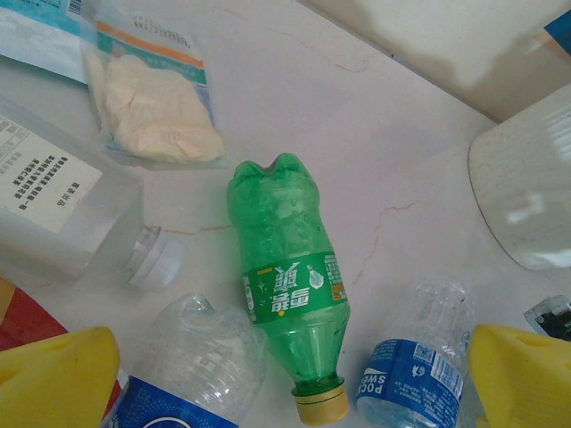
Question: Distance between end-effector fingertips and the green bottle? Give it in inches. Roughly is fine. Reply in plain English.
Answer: 4 inches, roughly.

